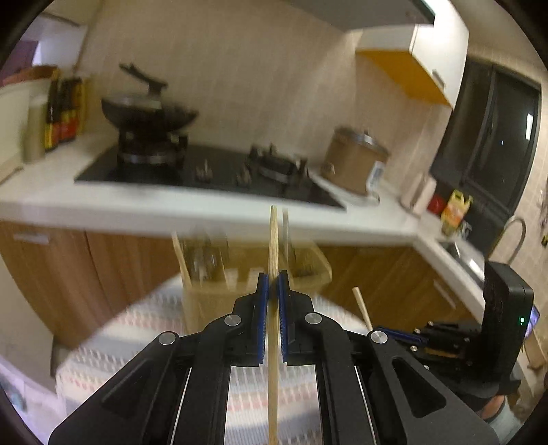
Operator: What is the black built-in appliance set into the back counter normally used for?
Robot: Cooking food
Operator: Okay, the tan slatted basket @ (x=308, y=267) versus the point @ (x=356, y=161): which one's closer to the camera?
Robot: the tan slatted basket
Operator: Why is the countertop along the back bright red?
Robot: The countertop along the back is white, not bright red.
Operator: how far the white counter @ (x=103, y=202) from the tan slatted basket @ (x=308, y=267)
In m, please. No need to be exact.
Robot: ~0.37 meters
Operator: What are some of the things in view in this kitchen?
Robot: Stove, lidded pan, utensil holder, bottles, faucet, camera
